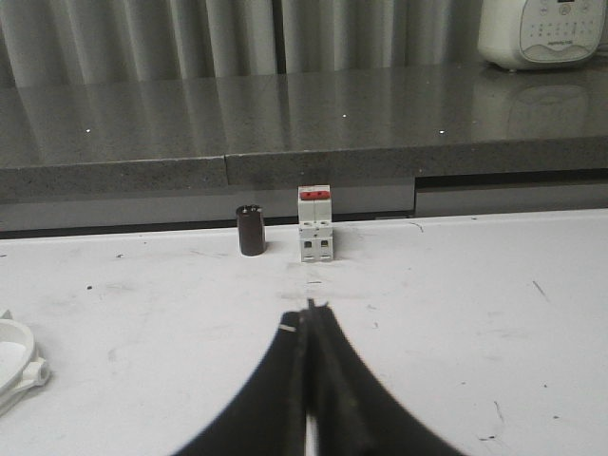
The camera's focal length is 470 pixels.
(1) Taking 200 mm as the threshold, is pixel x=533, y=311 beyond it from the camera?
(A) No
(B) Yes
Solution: (B)
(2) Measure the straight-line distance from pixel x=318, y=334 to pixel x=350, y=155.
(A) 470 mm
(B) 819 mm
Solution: (A)
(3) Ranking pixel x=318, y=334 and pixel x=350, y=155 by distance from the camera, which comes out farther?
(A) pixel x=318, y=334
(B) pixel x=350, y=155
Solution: (B)
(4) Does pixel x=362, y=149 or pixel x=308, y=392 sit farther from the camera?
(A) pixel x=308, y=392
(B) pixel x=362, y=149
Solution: (B)
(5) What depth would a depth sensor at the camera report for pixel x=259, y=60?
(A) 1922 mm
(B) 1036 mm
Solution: (B)
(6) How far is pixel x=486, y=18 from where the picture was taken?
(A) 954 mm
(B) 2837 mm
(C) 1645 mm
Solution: (A)
